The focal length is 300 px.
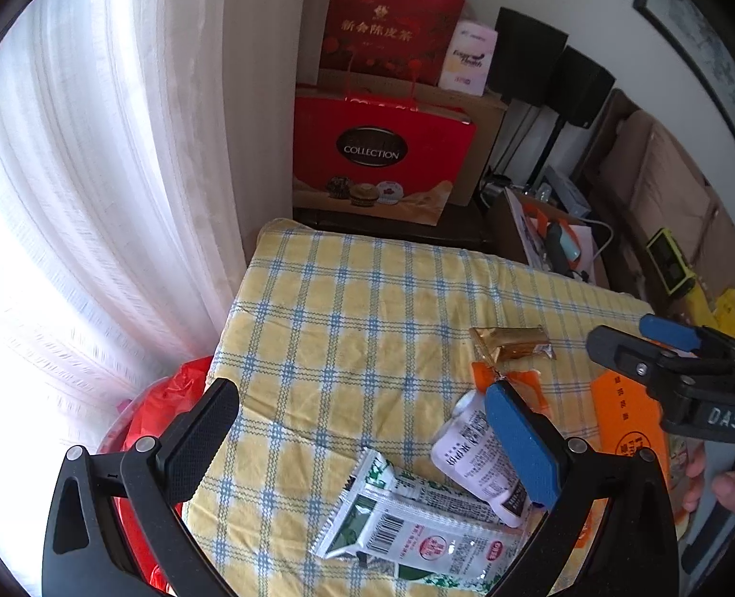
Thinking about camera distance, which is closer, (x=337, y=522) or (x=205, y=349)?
(x=337, y=522)

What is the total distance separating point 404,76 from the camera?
416 mm

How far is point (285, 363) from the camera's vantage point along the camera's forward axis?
0.662 feet

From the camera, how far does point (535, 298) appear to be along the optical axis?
273mm

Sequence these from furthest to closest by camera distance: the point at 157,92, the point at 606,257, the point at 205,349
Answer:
the point at 606,257 > the point at 205,349 > the point at 157,92

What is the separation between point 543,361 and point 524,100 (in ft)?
2.039

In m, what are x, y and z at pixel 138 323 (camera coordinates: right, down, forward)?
(-0.247, 0.028, 0.249)

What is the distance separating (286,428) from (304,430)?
1.2 centimetres

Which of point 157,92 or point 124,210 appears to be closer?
point 157,92

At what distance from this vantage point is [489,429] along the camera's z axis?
162mm

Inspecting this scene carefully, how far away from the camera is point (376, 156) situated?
454 mm

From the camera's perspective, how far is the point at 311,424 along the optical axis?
17.8cm

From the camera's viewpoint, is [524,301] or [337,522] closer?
[337,522]

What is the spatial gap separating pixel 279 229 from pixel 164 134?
16.1cm

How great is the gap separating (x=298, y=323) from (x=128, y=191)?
6.42 inches

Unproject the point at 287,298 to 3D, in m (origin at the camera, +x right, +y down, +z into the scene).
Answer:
(-0.064, 0.000, 0.233)

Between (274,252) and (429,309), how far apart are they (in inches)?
5.79

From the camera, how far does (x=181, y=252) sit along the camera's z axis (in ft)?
0.678

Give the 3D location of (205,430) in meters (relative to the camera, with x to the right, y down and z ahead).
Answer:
(-0.050, 0.041, 0.075)

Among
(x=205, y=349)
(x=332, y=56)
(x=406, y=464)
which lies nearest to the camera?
(x=406, y=464)

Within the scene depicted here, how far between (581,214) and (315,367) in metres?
0.928

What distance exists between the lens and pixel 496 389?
3.90 inches

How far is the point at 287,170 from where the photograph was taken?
14.05 inches
